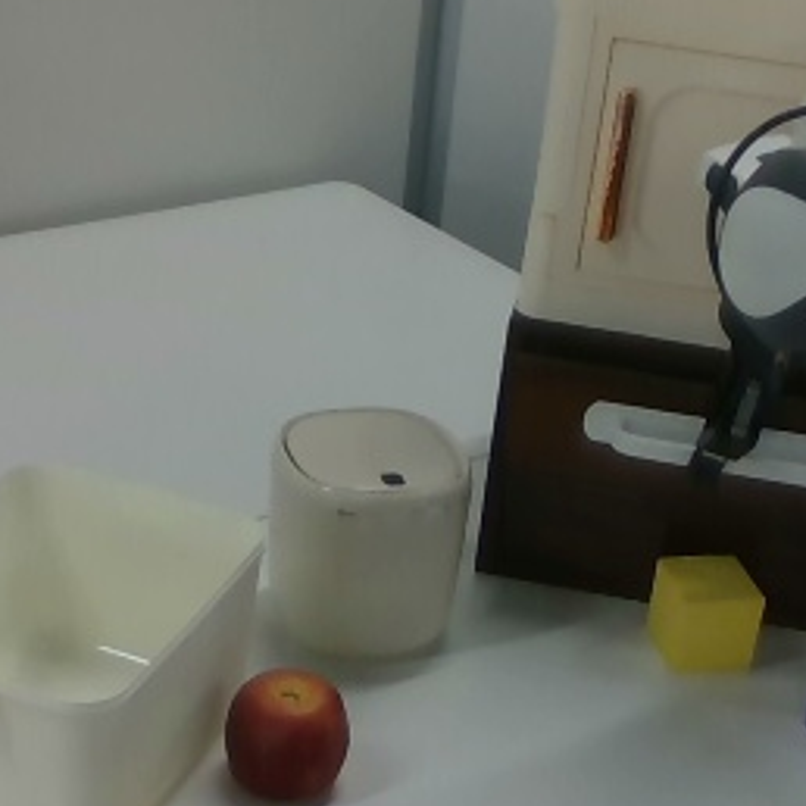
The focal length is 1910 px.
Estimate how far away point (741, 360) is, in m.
1.195
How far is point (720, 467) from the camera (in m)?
1.262
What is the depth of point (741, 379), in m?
1.174
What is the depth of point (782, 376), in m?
1.192
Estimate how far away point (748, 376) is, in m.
1.171
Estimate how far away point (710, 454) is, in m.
1.256
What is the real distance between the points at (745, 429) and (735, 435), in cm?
0.8
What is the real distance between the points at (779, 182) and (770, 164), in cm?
2.0
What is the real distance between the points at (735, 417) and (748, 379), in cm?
2.4
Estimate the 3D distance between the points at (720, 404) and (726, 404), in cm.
0.4
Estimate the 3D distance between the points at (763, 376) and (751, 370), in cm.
0.9
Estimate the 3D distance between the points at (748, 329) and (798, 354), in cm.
3.4
